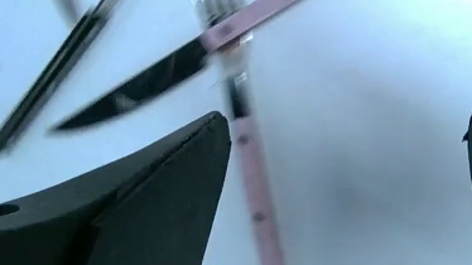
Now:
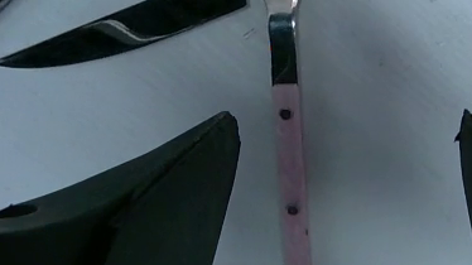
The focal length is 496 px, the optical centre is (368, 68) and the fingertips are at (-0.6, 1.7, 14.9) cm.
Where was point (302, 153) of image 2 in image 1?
[263, 170]
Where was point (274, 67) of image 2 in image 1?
[234, 107]
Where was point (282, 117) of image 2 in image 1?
[241, 143]
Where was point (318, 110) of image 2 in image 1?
[271, 136]
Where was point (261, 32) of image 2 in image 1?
[223, 84]
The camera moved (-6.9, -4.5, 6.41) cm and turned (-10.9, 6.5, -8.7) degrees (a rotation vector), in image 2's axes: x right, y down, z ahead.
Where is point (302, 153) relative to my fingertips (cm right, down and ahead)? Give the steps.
In image 1: (263, 170)
Lens distortion: small
Without the rotation = (263, 170) rotated by (10.9, -6.5, 8.7) degrees = (198, 55)
Shift in x = 198 - 302 = -104 px
Pixels from centre = 198 - 368 = -170 px
Depth = (focal length * move right - pixels from centre * move ahead) / shift = (496 * (-6.9) - (-170) * 6.41) / (-104) = (-3422.4 - (-1089.7)) / (-104) = -2332.7 / (-104) = 22.4 cm
Right of the camera = (x - centre x) * depth / focal length = (302 - 368) * 22.4 / 496 = -3.0 cm
Down from the camera = (y - centre y) * depth / focal length = (153 - 68) * 22.4 / 496 = 3.8 cm
From the fingertips = (right, down, depth) - fingertips = (-3.0, 3.8, 22.4) - (-0.6, 1.7, 14.9) = (-2.4, 2.1, 7.5) cm
Is that point where the fingertips would close? no
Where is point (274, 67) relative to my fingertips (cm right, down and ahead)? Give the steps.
In image 1: (234, 107)
Lens distortion: small
Without the rotation = (234, 107) rotated by (10.9, -6.5, 8.7) degrees = (173, -14)
Shift in x = 173 - 274 = -101 px
Pixels from centre = 173 - 368 = -195 px
Depth = (focal length * move right - pixels from centre * move ahead) / shift = (496 * (-6.9) - (-195) * 6.41) / (-101) = (-3422.4 - (-1249.95)) / (-101) = -2172.45 / (-101) = 21.5 cm
Right of the camera = (x - centre x) * depth / focal length = (274 - 368) * 21.5 / 496 = -4.1 cm
Down from the camera = (y - centre y) * depth / focal length = (67 - 68) * 21.5 / 496 = 0.0 cm
From the fingertips = (right, down, depth) - fingertips = (-4.1, 0.0, 21.5) - (-0.6, 1.7, 14.9) = (-3.5, -1.7, 6.6) cm
Is that point where the fingertips would close? no
